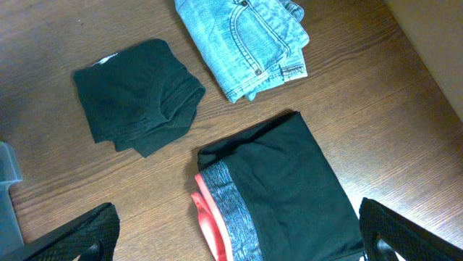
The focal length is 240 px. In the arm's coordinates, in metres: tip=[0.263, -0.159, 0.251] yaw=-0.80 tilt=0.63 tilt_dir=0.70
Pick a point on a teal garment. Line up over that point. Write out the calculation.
Teal garment: pixel (140, 91)
Where the gripper would land: (221, 188)
Error right in the image ≈ -0.117 m
Error up in the image ≈ 0.133 m
Image right, in the arm's axes = (cos(yaw), sin(yaw)) = (cos(-0.80), sin(-0.80)) = (0.697, -0.717)
Image up, in the arm's axes = (-sin(yaw), cos(yaw)) = (0.717, 0.697)
Move = error right × image right + error up × image up = -0.117 × (0.697, -0.717) + 0.133 × (0.717, 0.697) = (0.014, 0.177) m
Goal = tip + move = (0.263, -0.159) + (0.014, 0.177) = (0.277, 0.018) m
Distance to move = √(0.014² + 0.177²) = 0.178 m
Already lined up (within 0.02 m)? 0.178 ≥ 0.02, so no
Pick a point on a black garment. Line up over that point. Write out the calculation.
Black garment: pixel (283, 177)
Where the gripper would land: (221, 188)
Error right in the image ≈ 0.090 m
Error up in the image ≈ 0.015 m
Image right, in the arm's axes = (cos(yaw), sin(yaw)) = (cos(-0.80), sin(-0.80)) = (0.697, -0.717)
Image up, in the arm's axes = (-sin(yaw), cos(yaw)) = (0.717, 0.697)
Move = error right × image right + error up × image up = 0.090 × (0.697, -0.717) + 0.015 × (0.717, 0.697) = (0.073, -0.054) m
Goal = tip + move = (0.263, -0.159) + (0.073, -0.054) = (0.336, -0.213) m
Distance to move = √(0.073² + (-0.054)²) = 0.091 m
Already lined up (within 0.02 m)? 0.091 ≥ 0.02, so no
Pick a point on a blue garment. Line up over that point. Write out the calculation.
Blue garment: pixel (249, 36)
Where the gripper would land: (221, 188)
Error right in the image ≈ 0.040 m
Error up in the image ≈ 0.221 m
Image right, in the arm's axes = (cos(yaw), sin(yaw)) = (cos(-0.80), sin(-0.80)) = (0.697, -0.717)
Image up, in the arm's axes = (-sin(yaw), cos(yaw)) = (0.717, 0.697)
Move = error right × image right + error up × image up = 0.040 × (0.697, -0.717) + 0.221 × (0.717, 0.697) = (0.186, 0.125) m
Goal = tip + move = (0.263, -0.159) + (0.186, 0.125) = (0.449, -0.034) m
Distance to move = √(0.186² + 0.125²) = 0.224 m
Already lined up (within 0.02 m)? 0.224 ≥ 0.02, so no
